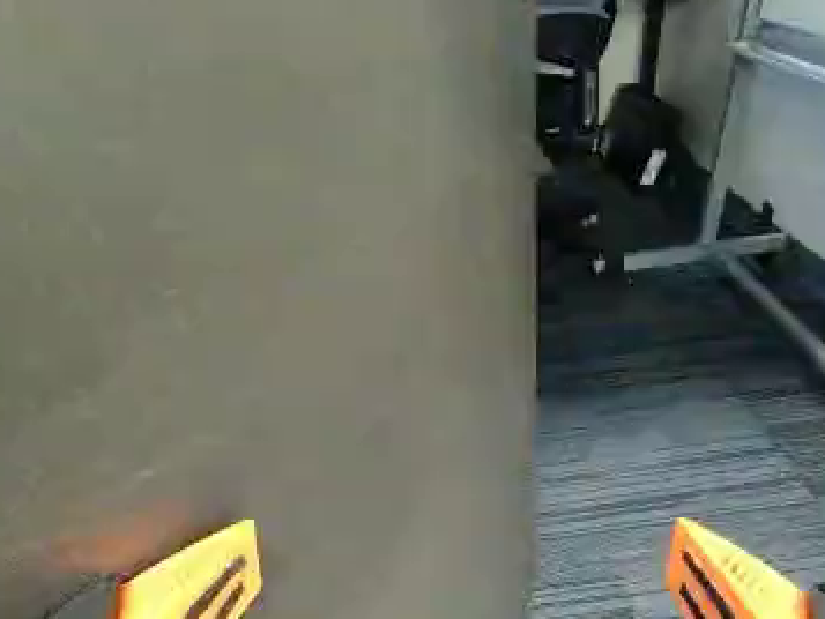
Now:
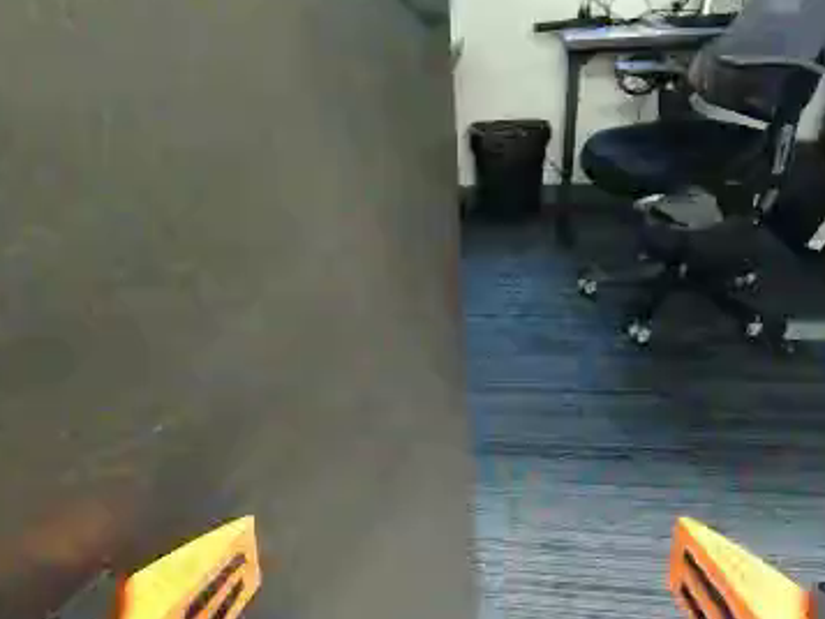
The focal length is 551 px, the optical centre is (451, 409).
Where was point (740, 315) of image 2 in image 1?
[585, 255]
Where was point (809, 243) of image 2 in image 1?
[642, 180]
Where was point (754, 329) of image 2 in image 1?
[599, 266]
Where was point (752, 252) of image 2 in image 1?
[593, 195]
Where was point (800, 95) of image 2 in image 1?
[596, 41]
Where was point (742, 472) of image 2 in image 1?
[598, 397]
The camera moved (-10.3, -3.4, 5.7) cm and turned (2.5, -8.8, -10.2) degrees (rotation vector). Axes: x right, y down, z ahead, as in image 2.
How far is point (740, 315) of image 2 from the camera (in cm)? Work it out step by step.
Same point in image 1: (585, 255)
Lens distortion: small
Corrected for the turn = (585, 255) rotated by (-2.5, 8.8, 10.2) degrees = (701, 308)
Parallax in x = 701 - 740 = -39 px
Pixels from centre = 701 - 451 = 250 px
Depth = (focal length · move right - pixels from centre · move ahead) / parallax = (551 · (-10.3) - 250 · 5.7) / (-39) = (-5675.3 - 1425) / (-39) = -7100.3 / (-39) = 182.1 cm
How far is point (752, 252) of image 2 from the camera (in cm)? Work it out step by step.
Same point in image 1: (593, 195)
Lens distortion: small
Corrected for the turn = (593, 195) rotated by (-2.5, 8.8, 10.2) degrees = (720, 248)
Parallax in x = 720 - 752 = -32 px
Pixels from centre = 720 - 451 = 269 px
Depth = (focal length · move right - pixels from centre · move ahead) / parallax = (551 · (-10.3) - 269 · 5.7) / (-32) = (-5675.3 - 1533.3) / (-32) = -7208.6 / (-32) = 225.3 cm
